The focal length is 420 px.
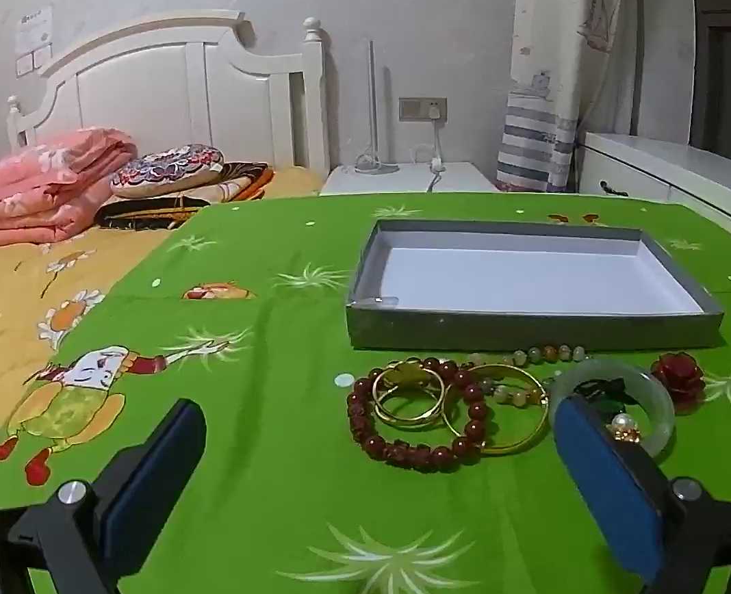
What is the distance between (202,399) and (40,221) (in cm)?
129.3

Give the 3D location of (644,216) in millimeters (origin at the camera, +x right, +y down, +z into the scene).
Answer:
(407, -115, 513)

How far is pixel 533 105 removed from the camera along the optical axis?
3.596 feet

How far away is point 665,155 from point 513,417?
2.626 feet

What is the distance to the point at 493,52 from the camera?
129.1 cm

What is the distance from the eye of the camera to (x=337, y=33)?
4.220ft

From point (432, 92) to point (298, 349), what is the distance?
136.1 centimetres

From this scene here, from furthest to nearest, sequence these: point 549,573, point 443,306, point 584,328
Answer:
point 443,306, point 584,328, point 549,573

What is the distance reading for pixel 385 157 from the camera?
1.507m

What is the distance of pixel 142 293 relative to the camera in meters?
0.378

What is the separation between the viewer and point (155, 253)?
46.1cm

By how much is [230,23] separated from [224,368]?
4.760 feet

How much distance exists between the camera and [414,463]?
0.200 metres

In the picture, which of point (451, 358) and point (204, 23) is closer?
point (451, 358)

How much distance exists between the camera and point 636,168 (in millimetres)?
720

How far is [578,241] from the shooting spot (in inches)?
15.61

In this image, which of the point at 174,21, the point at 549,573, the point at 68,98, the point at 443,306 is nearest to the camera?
the point at 549,573

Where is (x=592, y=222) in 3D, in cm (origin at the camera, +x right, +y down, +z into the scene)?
(29.2, -9.5, 48.5)

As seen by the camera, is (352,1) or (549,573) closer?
(549,573)

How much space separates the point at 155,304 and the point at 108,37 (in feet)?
5.171

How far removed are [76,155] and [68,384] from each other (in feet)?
4.135

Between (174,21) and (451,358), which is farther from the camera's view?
(174,21)

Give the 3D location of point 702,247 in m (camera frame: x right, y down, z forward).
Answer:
(0.434, -0.061, 0.415)
